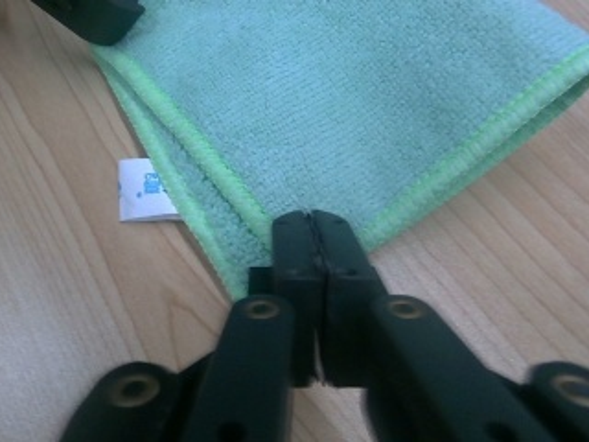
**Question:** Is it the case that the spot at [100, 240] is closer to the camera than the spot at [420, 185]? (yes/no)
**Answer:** no

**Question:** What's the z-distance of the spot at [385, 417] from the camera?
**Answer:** about 2.6 inches

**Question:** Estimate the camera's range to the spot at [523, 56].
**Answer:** about 3.8 inches

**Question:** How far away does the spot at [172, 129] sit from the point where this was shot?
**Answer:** about 4.6 inches

